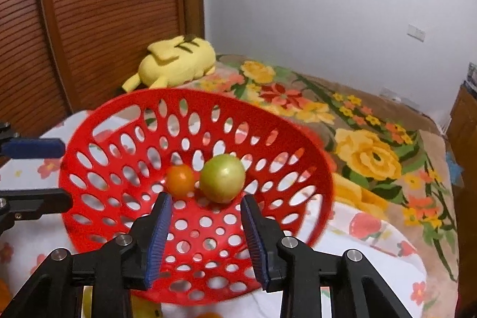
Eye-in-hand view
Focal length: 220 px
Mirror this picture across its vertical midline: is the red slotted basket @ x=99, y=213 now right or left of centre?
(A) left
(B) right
B
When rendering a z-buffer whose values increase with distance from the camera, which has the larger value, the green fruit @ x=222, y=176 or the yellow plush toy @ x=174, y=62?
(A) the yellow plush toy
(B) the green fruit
A
